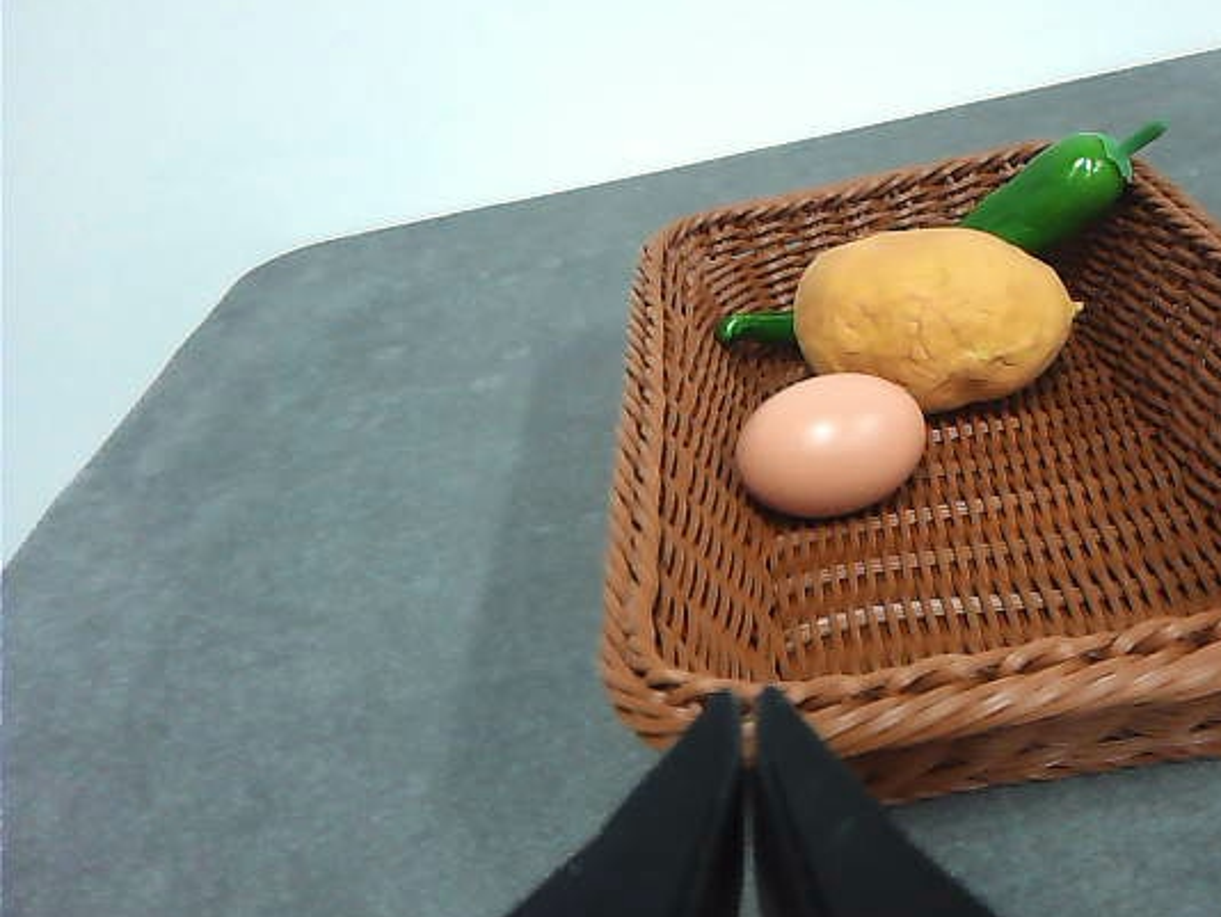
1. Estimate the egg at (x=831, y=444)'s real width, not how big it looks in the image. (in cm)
5.9
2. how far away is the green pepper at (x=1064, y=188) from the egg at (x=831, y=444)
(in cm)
14.6
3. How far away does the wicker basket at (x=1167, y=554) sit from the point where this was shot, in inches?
11.4
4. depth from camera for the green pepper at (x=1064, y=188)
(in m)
0.375
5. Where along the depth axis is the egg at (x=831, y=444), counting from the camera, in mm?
308
